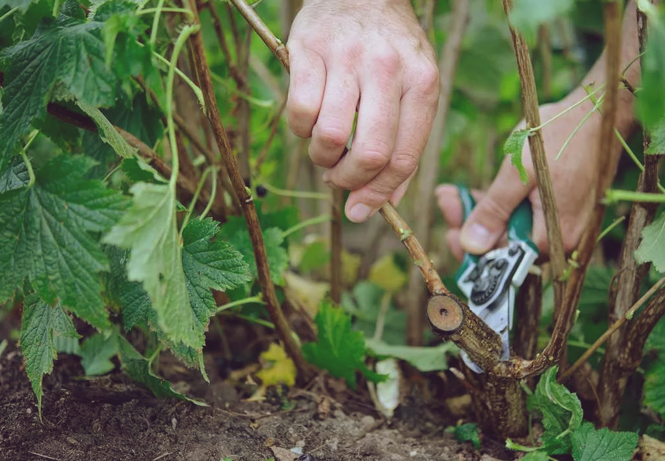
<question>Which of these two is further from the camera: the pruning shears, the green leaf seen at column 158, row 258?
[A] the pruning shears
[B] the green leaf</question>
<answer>A</answer>
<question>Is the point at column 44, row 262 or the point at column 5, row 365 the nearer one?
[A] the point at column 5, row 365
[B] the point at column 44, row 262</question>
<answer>B</answer>
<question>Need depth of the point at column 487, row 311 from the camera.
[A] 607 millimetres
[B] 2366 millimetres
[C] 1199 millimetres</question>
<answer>A</answer>
